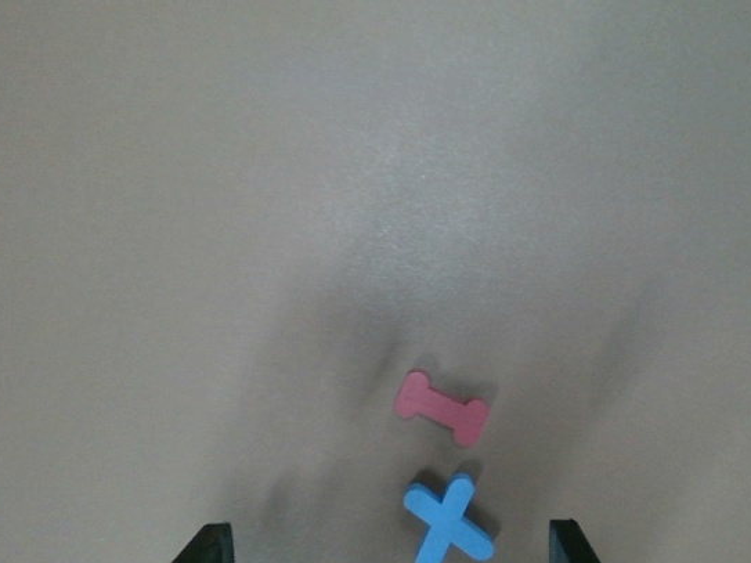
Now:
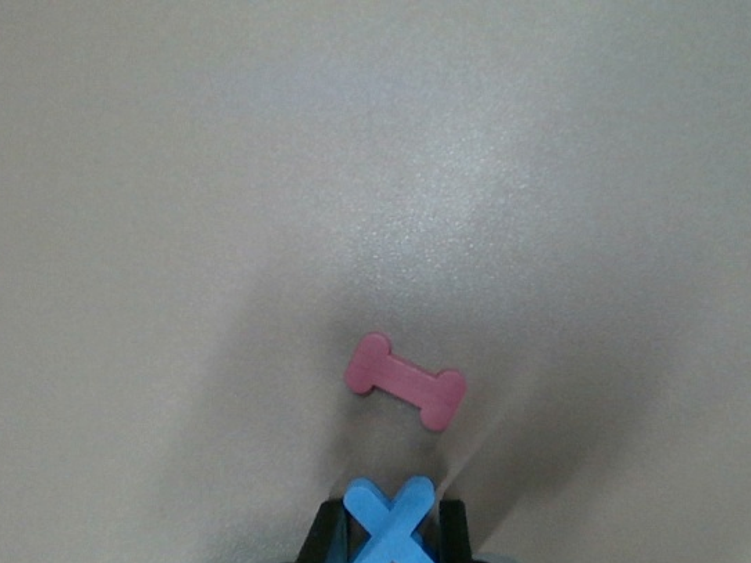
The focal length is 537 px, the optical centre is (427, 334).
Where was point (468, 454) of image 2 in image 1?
[489, 464]
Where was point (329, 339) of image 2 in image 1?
[380, 375]
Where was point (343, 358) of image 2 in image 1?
[391, 390]
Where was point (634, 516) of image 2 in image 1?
[619, 511]
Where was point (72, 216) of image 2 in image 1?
[174, 279]
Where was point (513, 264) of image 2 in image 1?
[524, 315]
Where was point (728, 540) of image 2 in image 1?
[693, 528]
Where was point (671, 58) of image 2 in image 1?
[645, 155]
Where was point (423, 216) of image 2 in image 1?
[453, 278]
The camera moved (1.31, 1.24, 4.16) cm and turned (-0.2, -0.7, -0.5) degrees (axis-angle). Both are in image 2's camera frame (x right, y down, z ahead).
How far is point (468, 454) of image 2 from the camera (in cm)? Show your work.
Same point in image 1: (489, 464)
Lens distortion: small
With the camera's turn undone = (489, 464) rotated by (0.2, 0.7, 0.5) degrees = (494, 463)
Shift in x = 494 - 468 = 26 px
Pixels from centre = 494 - 427 = 67 px
Depth = (focal length * move right - pixels from centre * move ahead) / shift = (537 * 1.31 - 67 * 4.16) / 26 = (703.47 - 278.72) / 26 = 424.75 / 26 = 16.3 cm
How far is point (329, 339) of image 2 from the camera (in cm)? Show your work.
Same point in image 1: (380, 375)
Lens distortion: small
With the camera's turn undone = (380, 375) rotated by (0.2, 0.7, 0.5) degrees = (386, 373)
Shift in x = 386 - 329 = 57 px
Pixels from centre = 386 - 427 = -41 px
Depth = (focal length * move right - pixels from centre * move ahead) / shift = (537 * 1.31 - (-41) * 4.16) / 57 = (703.47 - (-170.56)) / 57 = 874.03 / 57 = 15.3 cm
